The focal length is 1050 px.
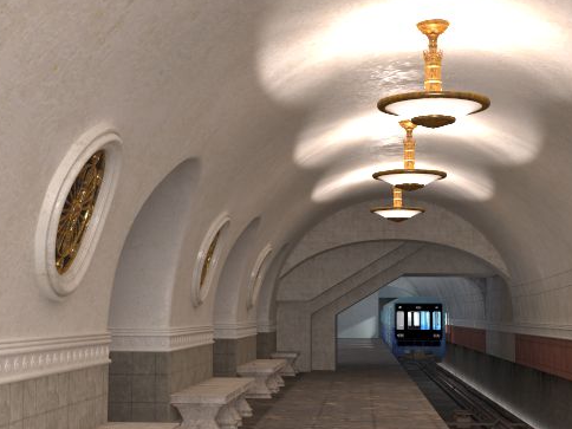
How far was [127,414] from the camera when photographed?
1120 centimetres

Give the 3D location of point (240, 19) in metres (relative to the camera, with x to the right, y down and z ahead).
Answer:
(-0.33, -1.41, 7.62)

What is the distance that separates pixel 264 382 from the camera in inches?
678

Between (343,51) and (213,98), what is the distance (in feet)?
5.47

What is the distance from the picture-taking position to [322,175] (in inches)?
676

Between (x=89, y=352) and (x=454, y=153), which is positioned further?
(x=454, y=153)

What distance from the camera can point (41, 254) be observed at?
648 centimetres

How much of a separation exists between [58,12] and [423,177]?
9163 mm

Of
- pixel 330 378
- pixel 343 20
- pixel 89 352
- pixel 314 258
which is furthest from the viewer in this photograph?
pixel 314 258

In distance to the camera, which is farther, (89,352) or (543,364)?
(543,364)

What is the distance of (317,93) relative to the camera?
11296 mm

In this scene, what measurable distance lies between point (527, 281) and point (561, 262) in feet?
13.4

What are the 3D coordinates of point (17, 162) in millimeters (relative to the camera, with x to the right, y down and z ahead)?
(-1481, -286, 5775)

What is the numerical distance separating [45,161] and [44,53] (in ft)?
3.07

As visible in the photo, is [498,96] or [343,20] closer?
[343,20]

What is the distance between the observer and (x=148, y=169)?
8.54 metres

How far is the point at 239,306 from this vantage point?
17524 millimetres

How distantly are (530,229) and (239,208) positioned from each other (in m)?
6.81

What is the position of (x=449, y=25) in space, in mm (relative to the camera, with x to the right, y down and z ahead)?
(1489, -1719, 9561)

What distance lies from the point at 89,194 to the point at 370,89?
17.1 ft

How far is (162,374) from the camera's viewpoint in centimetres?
1122

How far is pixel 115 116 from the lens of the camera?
7037 millimetres

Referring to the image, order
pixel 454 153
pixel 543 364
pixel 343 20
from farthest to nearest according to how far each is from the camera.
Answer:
pixel 543 364 → pixel 454 153 → pixel 343 20
